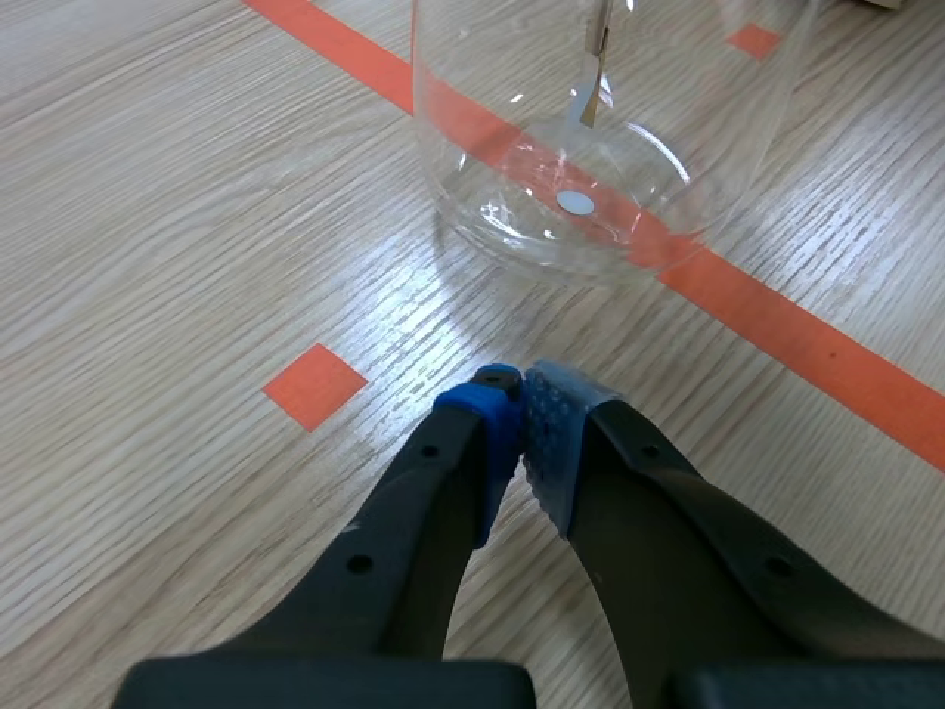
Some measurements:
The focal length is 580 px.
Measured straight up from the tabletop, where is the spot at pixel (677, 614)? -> 4.7 centimetres
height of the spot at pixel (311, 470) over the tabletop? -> 0.0 centimetres
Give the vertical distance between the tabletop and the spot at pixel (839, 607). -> 6.5 centimetres
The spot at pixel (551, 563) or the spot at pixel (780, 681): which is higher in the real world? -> the spot at pixel (780, 681)
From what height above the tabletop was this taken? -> 13.1 centimetres
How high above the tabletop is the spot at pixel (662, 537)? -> 5.0 centimetres
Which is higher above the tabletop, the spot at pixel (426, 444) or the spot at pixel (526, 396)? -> the spot at pixel (426, 444)
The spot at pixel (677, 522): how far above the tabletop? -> 5.5 centimetres
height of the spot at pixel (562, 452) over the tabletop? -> 3.1 centimetres
